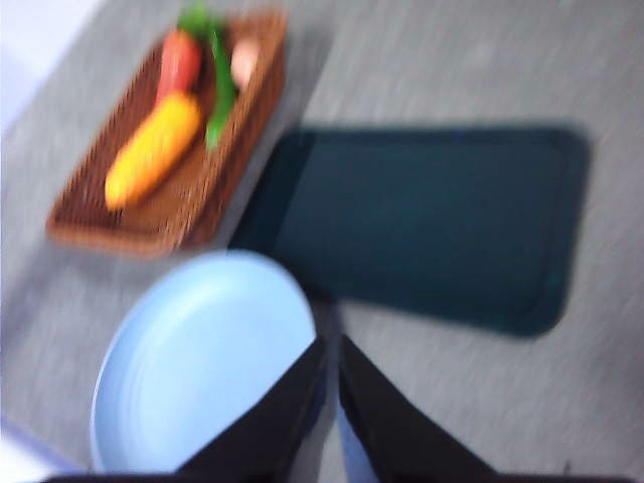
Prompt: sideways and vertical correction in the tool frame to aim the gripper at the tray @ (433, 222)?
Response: Aligning the claw with the tray @ (433, 222) in gripper coordinates takes 0.075 m to the right and 0.036 m down.

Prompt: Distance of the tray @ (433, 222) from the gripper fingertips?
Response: That's about 0.225 m.

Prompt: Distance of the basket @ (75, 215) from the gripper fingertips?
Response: That's about 0.437 m.

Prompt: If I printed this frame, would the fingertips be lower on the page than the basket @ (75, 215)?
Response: Yes.

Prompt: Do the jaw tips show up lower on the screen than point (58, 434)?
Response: No.

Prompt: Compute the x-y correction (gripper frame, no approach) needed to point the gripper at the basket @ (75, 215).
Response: Go 0.261 m to the left and 0.074 m down.

